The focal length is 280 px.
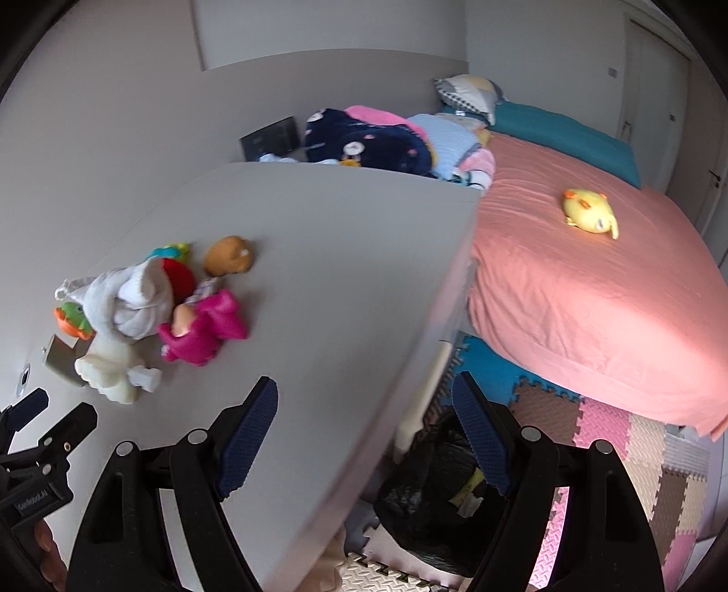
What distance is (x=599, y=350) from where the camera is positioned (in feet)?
1.992

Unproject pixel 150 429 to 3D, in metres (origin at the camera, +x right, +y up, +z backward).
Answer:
(-0.151, -0.086, -0.140)

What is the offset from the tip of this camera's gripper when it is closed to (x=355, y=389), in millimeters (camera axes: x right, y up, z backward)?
(-7, -11, -29)

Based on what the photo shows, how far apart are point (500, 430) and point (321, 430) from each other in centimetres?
10.0

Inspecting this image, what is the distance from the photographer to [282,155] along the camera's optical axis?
0.586 m

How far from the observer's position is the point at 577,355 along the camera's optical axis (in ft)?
2.180

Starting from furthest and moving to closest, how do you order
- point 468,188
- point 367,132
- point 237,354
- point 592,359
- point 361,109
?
point 592,359 → point 361,109 → point 367,132 → point 468,188 → point 237,354

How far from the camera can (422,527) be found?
50.7cm

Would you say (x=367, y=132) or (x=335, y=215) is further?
(x=367, y=132)

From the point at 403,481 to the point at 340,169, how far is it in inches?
23.45

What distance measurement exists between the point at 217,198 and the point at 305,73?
477 mm

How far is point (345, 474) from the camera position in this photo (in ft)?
0.424

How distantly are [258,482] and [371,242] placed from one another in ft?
0.672

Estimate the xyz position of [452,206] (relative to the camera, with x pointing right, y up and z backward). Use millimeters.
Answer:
(94, 107, -274)

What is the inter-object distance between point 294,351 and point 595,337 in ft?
2.702

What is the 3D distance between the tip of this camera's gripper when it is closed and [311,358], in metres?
0.056

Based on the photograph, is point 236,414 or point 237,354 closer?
point 236,414

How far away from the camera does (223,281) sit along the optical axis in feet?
0.748

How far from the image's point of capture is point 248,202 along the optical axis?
1.068ft

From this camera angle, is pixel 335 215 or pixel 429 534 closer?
pixel 335 215

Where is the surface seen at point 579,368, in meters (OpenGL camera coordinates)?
(0.689, -0.196, -0.686)

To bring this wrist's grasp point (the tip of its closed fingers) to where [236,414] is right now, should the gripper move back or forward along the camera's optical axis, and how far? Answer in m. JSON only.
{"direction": "back", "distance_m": 0.046}

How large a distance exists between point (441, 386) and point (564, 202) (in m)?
0.773

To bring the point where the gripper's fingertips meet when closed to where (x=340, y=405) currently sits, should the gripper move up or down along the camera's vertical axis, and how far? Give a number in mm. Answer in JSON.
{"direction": "down", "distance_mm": 20}

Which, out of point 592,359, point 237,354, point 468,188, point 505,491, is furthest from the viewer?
point 592,359

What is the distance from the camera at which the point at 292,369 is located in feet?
0.554

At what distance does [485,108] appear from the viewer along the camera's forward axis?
1.223 metres
